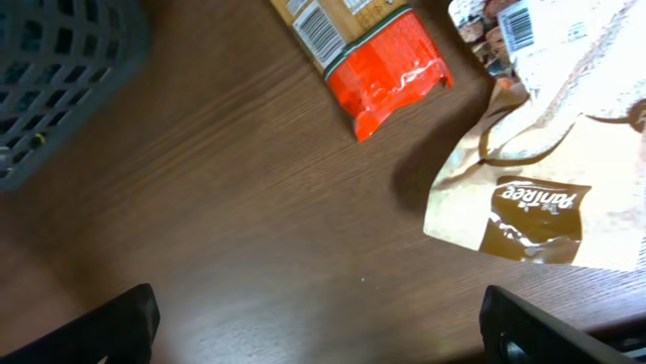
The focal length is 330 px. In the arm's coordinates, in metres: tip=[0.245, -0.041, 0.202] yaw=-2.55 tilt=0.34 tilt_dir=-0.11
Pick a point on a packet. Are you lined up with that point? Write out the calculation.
Packet: at (537, 195)
Going straight down, the gripper lands at: (382, 172)
Gap right in the image ≈ 0.116 m
Gap up in the image ≈ -0.005 m
Image right, in the arm's axes = (cos(yaw), sin(yaw)) = (cos(-2.55), sin(-2.55)) = (-0.830, -0.558)
Image up, in the arm's axes = (-sin(yaw), cos(yaw)) = (0.558, -0.830)
Move = gap right * image right + gap up * image up = 0.116 * (-0.830, -0.558) + (-0.005) * (0.558, -0.830) = (-0.099, -0.061) m
Goal = tip + move = (0.245, -0.041) + (-0.099, -0.061) = (0.146, -0.102) m
Distance to move = sqrt((-0.099)^2 + (-0.061)^2) = 0.116 m
Lined up (within 0.02 m)? 0.116 >= 0.02, so no
